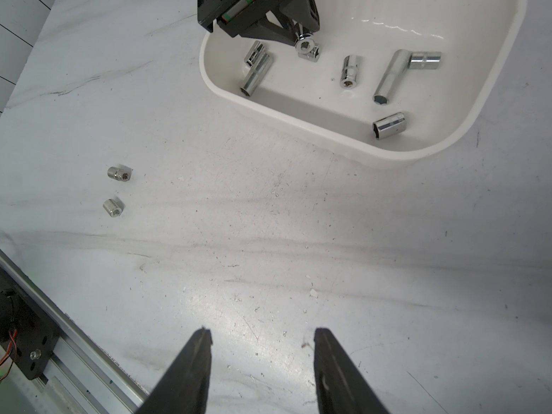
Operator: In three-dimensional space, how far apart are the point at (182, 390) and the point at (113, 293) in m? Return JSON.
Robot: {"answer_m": 0.305}
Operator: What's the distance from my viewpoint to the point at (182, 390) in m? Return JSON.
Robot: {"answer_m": 0.063}
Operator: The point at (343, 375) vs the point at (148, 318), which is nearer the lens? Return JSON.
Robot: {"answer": "point at (343, 375)"}
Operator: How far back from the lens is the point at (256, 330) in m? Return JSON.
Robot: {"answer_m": 0.246}
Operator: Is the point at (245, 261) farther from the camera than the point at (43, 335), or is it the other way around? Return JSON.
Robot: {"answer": "point at (43, 335)"}
